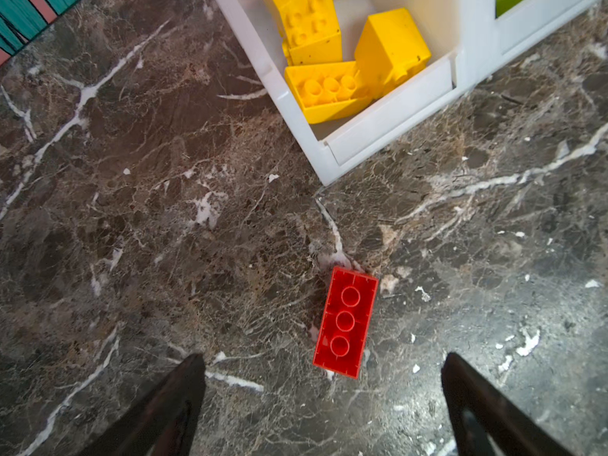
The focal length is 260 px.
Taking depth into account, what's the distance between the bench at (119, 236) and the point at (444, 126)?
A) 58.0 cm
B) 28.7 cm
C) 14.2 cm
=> B) 28.7 cm
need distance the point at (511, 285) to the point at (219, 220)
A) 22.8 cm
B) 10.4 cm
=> A) 22.8 cm
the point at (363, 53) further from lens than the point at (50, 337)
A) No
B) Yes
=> A) No
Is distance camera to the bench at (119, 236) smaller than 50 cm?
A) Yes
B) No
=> A) Yes
